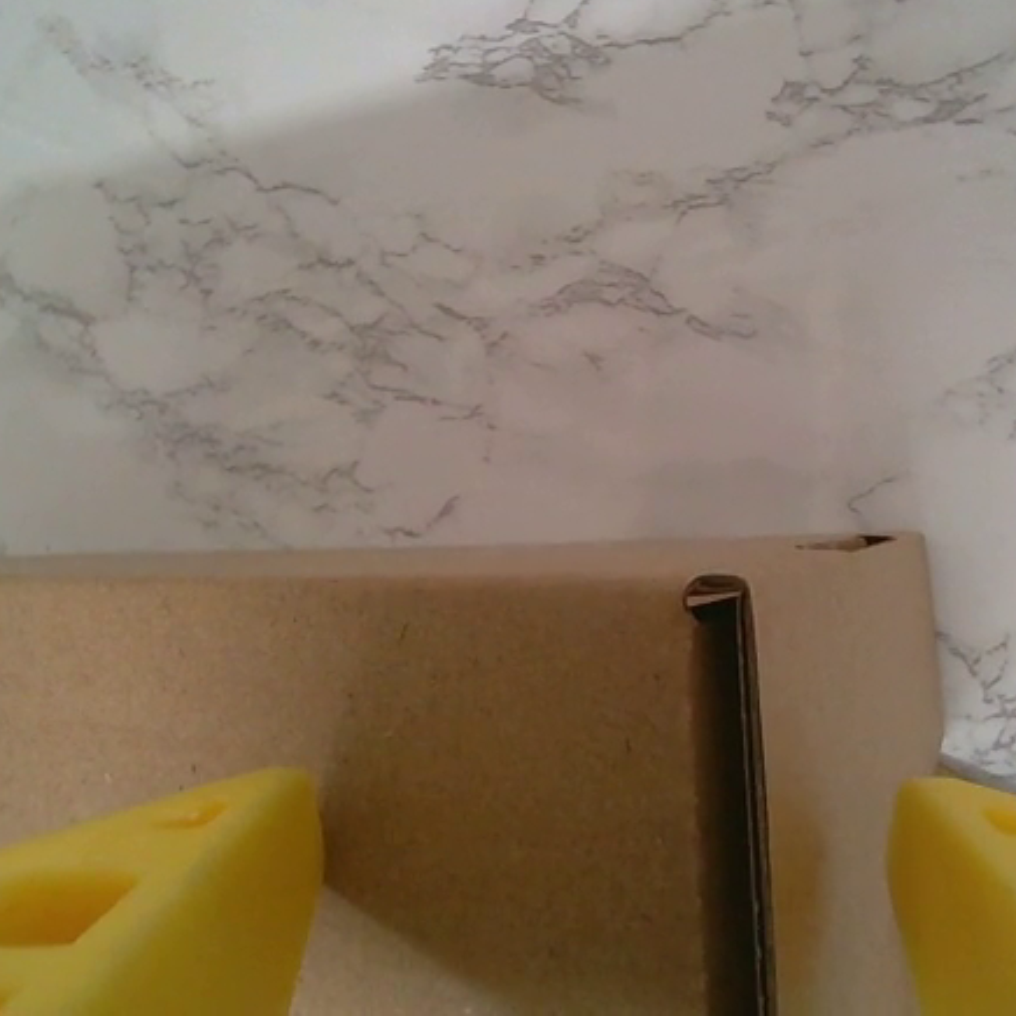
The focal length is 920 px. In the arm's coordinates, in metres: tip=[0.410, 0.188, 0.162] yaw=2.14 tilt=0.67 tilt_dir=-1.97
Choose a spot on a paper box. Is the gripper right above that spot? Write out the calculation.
Paper box: pixel (392, 763)
Spot straight below the gripper: (604, 818)
Error right in the picture ≈ -0.023 m
Error up in the picture ≈ 0.004 m
Picture right, in the arm's axes = (cos(yaw), sin(yaw)) = (cos(2.14), sin(2.14)) = (-0.539, 0.842)
Picture up, in the arm's axes = (-sin(yaw), cos(yaw)) = (-0.842, -0.539)
Move = error right × picture right + error up × picture up = -0.023 × (-0.539, 0.842) + 0.004 × (-0.842, -0.539) = (0.009, -0.022) m
Target = tip + move = (0.410, 0.188) + (0.009, -0.022) = (0.419, 0.166) m
Length of the move = √(0.009² + (-0.022)²) = 0.024 m
Lined up (within 0.02 m)? 0.024 ≥ 0.02, so no
